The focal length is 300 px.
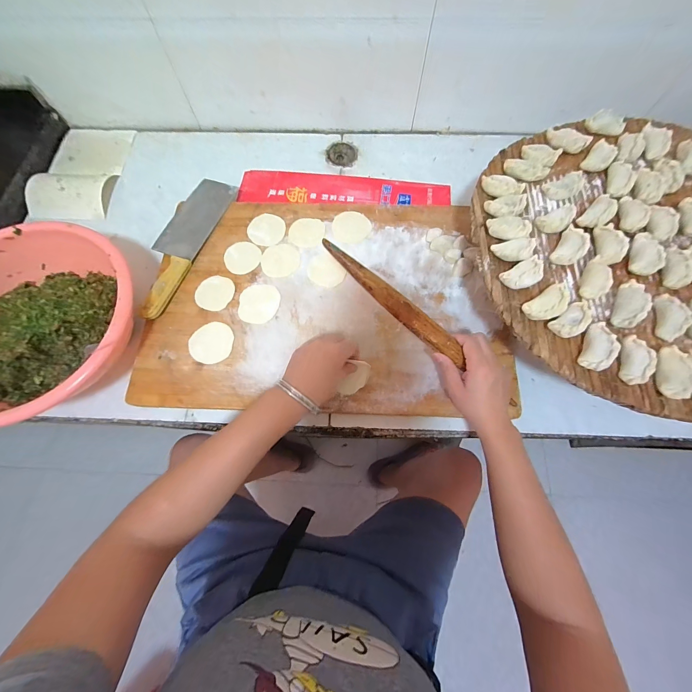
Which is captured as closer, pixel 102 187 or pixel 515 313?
pixel 515 313

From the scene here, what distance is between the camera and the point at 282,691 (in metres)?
0.217

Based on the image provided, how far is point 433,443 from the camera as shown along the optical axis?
1.025m

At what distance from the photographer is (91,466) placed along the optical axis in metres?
1.102

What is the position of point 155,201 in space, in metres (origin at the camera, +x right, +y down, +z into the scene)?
(-0.366, -0.278, 0.577)

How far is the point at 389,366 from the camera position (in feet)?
1.467

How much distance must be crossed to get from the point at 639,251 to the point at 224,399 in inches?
22.60

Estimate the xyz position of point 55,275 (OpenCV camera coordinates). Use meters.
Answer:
(-0.475, -0.116, 0.491)

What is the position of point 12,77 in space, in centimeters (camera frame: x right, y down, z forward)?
(-62.9, -50.6, 56.7)

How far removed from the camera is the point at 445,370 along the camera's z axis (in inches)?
15.38

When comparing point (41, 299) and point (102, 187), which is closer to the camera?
point (41, 299)

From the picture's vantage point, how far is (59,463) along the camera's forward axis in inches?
44.02

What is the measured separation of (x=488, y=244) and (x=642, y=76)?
0.514 meters

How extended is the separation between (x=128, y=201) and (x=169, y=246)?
178 millimetres

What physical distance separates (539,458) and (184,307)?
1.191 metres

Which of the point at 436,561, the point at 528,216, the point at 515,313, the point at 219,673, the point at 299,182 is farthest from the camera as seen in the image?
the point at 299,182

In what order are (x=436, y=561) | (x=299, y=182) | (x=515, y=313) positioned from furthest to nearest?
1. (x=299, y=182)
2. (x=436, y=561)
3. (x=515, y=313)

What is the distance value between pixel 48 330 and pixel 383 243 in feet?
1.713

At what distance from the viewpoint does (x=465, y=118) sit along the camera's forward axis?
61.1 centimetres

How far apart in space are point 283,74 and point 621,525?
187.6 centimetres

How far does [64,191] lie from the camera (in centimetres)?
55.8

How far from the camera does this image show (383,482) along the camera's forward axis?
1.061 metres

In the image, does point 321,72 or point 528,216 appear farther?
point 321,72
